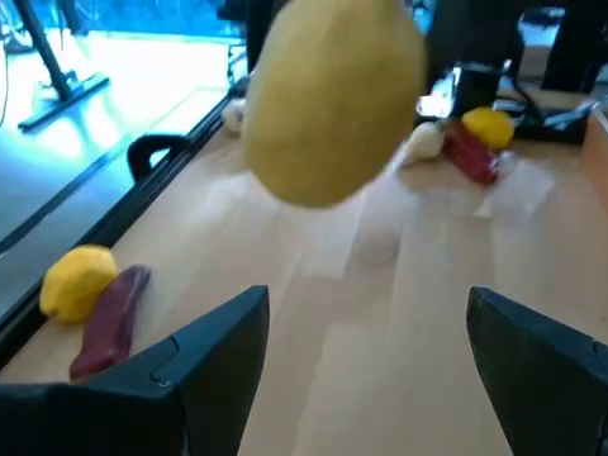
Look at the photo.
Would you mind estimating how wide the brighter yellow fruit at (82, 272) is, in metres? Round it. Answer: 0.04 m, roughly.
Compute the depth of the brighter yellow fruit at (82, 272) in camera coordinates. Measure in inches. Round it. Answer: 13 in or so.
